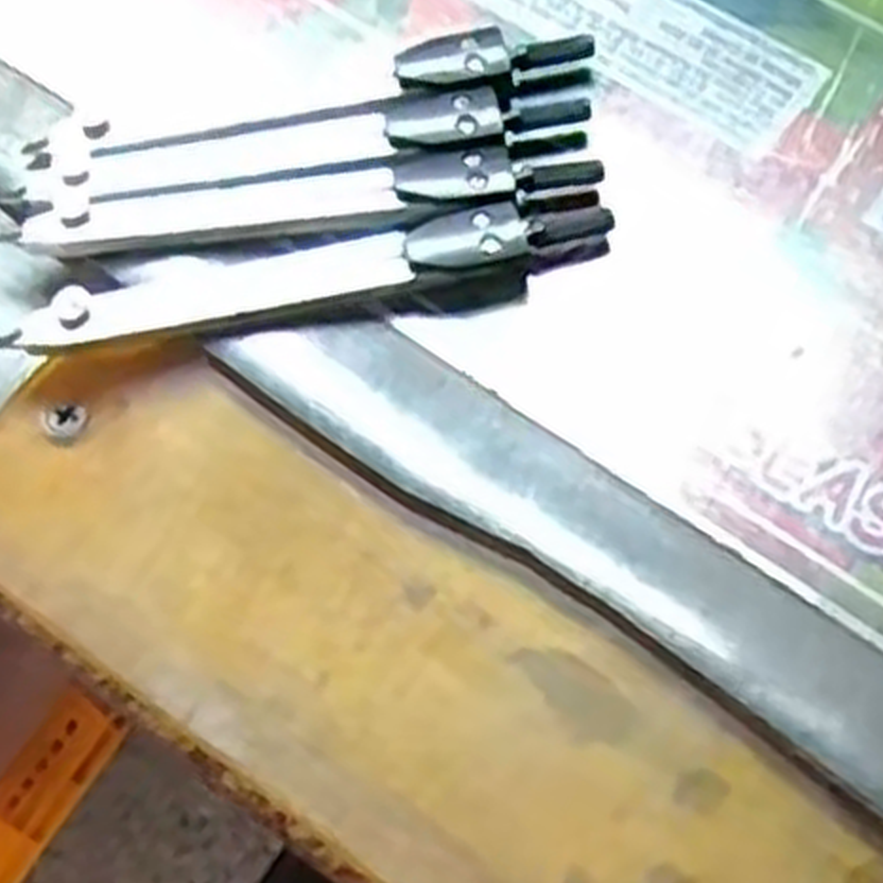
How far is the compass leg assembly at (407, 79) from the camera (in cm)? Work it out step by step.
Edges: (37, 139), (593, 51)
Physical size: about 11.5 cm
Apparent size = sqrt((593 - 37)^2 + (139 - 51)^2) = 563 px
Focal length: about 1360 px
Distance from the camera = focal length * physical size / apparent size = 1360 * 11.5 / 563 = 27.8 cm
